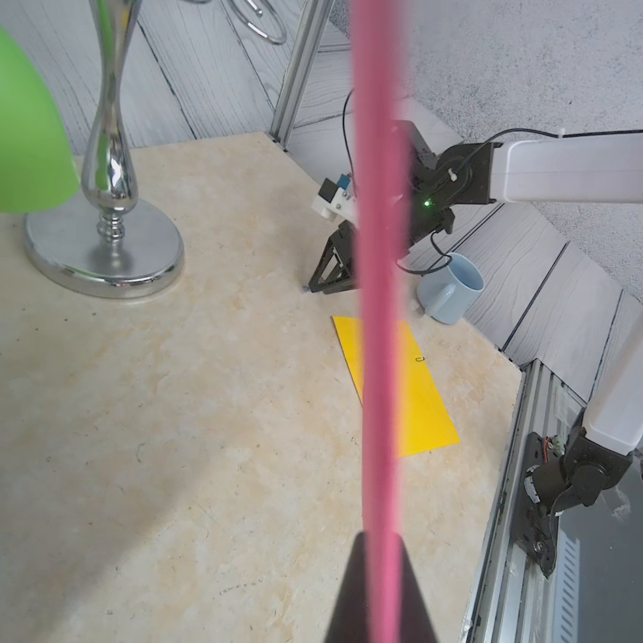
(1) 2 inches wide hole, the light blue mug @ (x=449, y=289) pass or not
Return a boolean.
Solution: false
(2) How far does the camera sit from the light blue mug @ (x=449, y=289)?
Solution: 61.0 centimeters
